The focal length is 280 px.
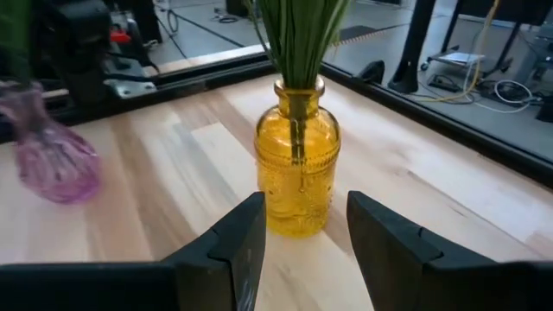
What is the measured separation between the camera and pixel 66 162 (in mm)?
248

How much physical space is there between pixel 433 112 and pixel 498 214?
164mm

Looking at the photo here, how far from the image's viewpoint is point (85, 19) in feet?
1.057

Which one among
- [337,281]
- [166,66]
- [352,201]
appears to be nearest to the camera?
[352,201]

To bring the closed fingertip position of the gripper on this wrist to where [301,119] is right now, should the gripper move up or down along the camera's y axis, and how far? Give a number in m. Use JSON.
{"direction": "up", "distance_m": 0.043}

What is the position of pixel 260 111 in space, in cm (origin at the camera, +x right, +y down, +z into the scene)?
(-2.9, -6.7, 41.3)

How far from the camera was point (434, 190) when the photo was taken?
288mm

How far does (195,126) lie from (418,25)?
7.946 feet

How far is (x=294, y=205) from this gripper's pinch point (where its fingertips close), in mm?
104

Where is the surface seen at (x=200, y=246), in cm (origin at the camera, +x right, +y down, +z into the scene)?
(-1.8, 2.1, 6.4)

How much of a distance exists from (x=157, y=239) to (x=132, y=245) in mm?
20

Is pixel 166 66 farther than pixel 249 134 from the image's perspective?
Yes

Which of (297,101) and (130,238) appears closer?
(297,101)

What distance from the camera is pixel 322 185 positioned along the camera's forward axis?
0.680 feet

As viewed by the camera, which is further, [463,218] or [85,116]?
[85,116]

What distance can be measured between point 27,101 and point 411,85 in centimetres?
270.3

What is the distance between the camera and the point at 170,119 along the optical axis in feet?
1.300

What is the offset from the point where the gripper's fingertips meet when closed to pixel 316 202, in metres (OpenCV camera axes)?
(0.018, 0.017, 0.105)

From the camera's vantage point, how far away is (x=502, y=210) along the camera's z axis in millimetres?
267

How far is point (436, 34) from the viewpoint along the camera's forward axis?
3.289 metres

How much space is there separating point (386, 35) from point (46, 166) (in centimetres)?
409.2

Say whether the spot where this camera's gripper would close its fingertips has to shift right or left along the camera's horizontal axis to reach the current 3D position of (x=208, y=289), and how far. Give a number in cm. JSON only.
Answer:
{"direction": "left", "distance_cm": 2.2}

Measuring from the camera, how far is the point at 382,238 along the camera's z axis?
0.244ft

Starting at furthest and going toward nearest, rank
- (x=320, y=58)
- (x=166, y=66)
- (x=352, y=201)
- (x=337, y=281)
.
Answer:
1. (x=166, y=66)
2. (x=337, y=281)
3. (x=320, y=58)
4. (x=352, y=201)

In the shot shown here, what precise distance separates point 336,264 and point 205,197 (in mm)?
142

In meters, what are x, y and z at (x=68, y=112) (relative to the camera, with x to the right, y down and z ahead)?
(-0.293, -0.061, 0.382)

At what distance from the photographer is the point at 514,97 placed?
234.7 cm
